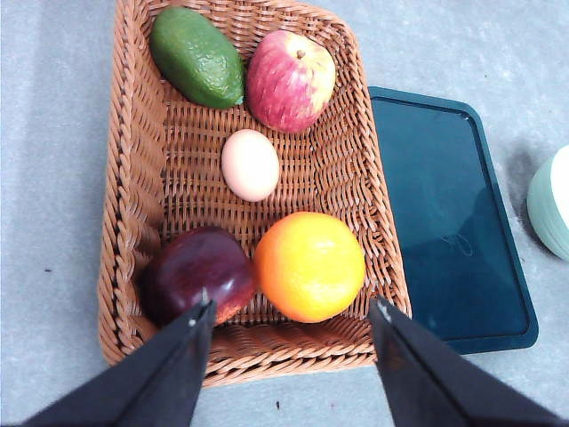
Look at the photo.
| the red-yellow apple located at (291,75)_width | 2.6 inches |
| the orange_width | 2.9 inches |
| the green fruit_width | 2.2 inches |
